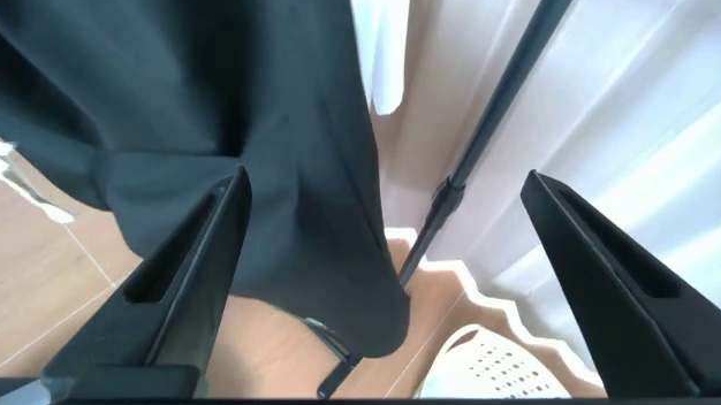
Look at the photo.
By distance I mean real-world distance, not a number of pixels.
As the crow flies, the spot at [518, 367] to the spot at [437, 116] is 58.4 cm.
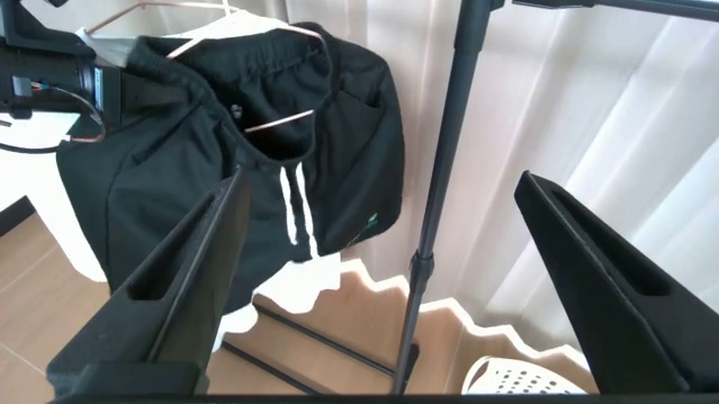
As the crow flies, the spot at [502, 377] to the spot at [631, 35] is 75.6 cm.
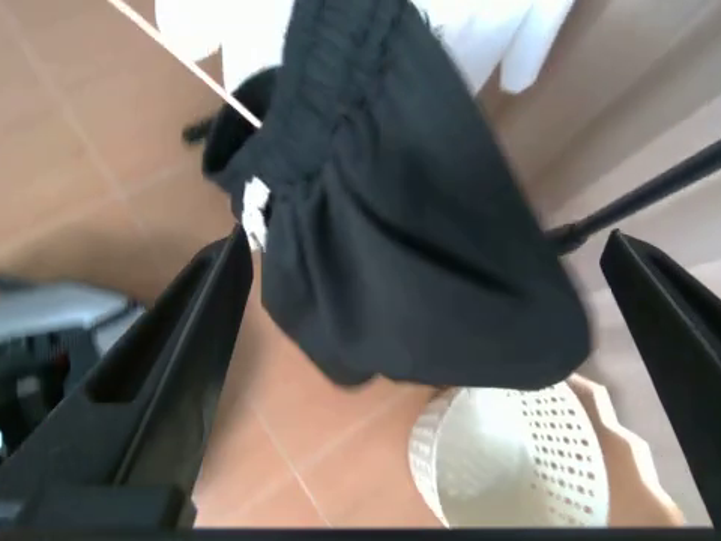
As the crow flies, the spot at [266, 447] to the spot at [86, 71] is 104.4 cm.
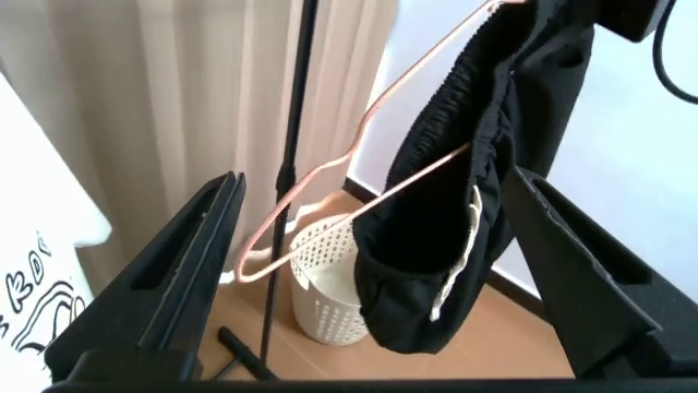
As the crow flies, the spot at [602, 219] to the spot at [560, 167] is 23.8 cm.
